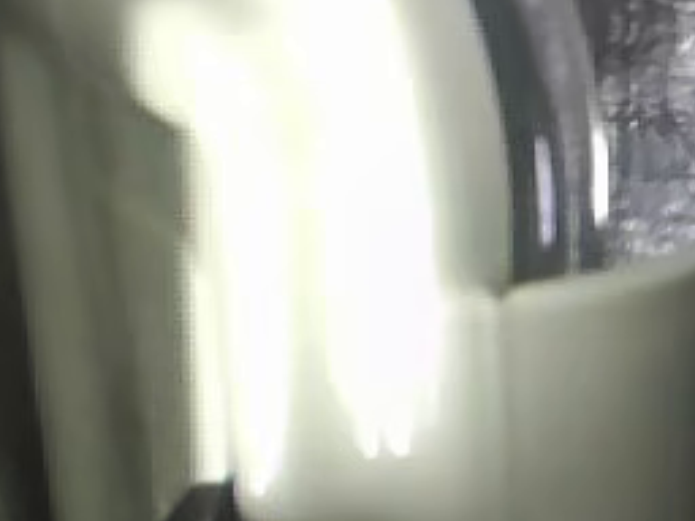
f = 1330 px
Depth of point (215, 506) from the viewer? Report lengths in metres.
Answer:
0.110
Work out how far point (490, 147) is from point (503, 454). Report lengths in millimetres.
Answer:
20
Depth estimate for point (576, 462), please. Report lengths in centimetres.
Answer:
8.7
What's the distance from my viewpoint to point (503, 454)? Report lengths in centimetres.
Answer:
8.7
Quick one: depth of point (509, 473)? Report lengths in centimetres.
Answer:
8.7
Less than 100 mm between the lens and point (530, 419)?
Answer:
yes
